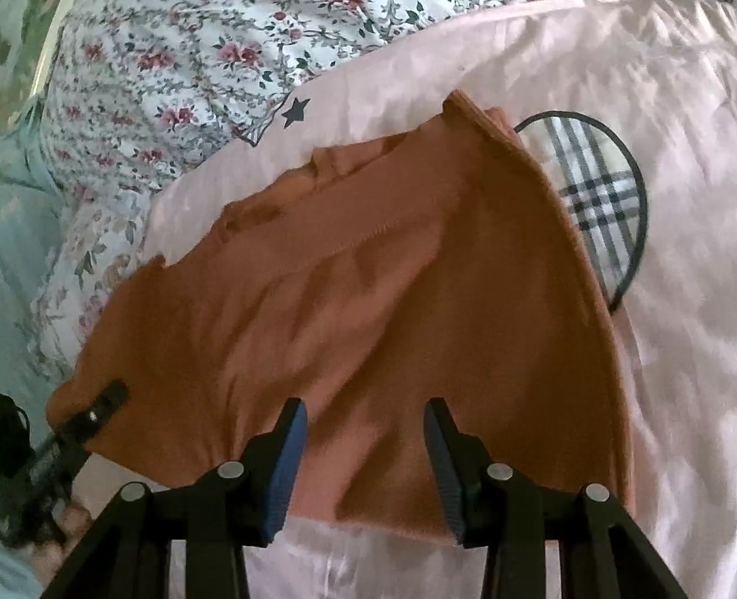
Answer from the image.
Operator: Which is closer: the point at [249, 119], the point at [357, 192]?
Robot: point at [357, 192]
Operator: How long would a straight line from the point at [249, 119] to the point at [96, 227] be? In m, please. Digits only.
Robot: 0.401
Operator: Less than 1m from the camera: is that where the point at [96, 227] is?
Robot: Yep
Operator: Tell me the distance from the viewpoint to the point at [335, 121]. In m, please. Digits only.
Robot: 0.310
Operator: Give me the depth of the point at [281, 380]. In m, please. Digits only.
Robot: 0.246
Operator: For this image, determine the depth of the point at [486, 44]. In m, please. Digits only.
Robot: 0.240
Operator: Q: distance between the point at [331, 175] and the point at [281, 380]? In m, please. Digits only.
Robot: 0.176
